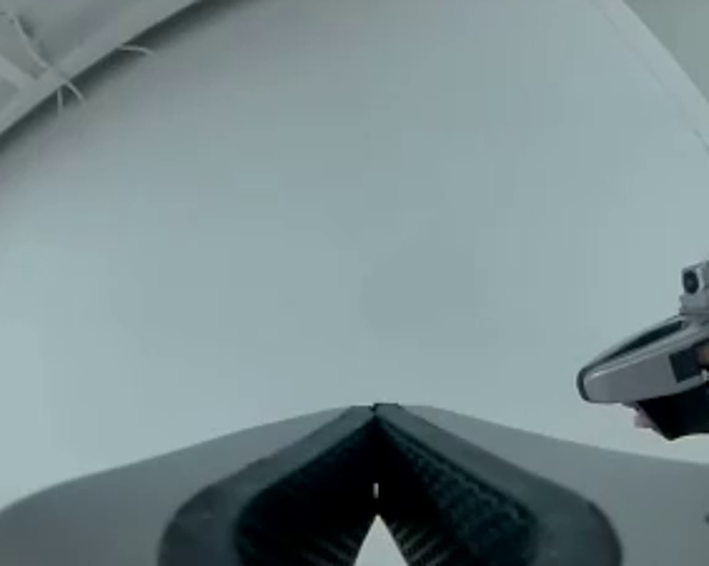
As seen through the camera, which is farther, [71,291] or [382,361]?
[71,291]

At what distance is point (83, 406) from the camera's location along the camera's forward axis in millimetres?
1012

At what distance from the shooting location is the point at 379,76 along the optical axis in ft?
3.01

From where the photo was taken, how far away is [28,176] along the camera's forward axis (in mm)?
1319

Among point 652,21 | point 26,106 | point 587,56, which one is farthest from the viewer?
point 26,106

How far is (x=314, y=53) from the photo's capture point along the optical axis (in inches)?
39.11

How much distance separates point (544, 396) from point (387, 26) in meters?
1.04

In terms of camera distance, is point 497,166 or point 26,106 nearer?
point 497,166

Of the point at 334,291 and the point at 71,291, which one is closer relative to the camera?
the point at 334,291

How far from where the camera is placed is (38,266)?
1.19m

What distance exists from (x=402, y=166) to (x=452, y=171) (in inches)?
4.72

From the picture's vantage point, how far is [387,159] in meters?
0.87

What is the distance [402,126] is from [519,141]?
0.29m

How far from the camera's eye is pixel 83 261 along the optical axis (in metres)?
1.11

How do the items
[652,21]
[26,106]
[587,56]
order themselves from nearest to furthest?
[587,56] < [652,21] < [26,106]

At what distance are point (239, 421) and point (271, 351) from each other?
0.19 metres

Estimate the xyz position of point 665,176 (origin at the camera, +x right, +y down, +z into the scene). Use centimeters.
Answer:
(69.7, -21.2, 67.7)

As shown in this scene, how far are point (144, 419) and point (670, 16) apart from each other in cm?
209.2

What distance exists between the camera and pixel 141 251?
1045mm

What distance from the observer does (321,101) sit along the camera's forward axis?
3.129 ft

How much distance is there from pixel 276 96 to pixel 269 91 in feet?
0.13

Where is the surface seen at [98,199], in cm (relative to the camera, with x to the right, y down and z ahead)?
(-88.5, -26.0, 114.4)

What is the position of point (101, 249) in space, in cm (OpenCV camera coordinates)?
(-81.9, -8.4, 110.0)
